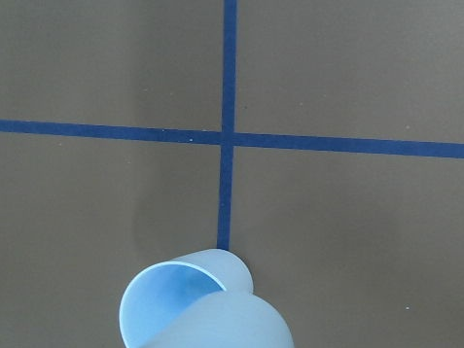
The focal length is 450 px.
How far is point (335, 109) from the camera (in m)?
0.318
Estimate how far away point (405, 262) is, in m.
0.318
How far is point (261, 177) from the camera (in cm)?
33.3
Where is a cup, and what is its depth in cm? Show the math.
Location: (169, 286)
Endpoints: (119, 320), (240, 259)
Apparent span = sqrt((240 - 119)**2 + (320 - 259)**2) = 136 px
Actual span ~ 9.4 cm
Distance from the camera = focal length * actual span / apparent span = 450 * 9.4 / 136 = 31.1 cm
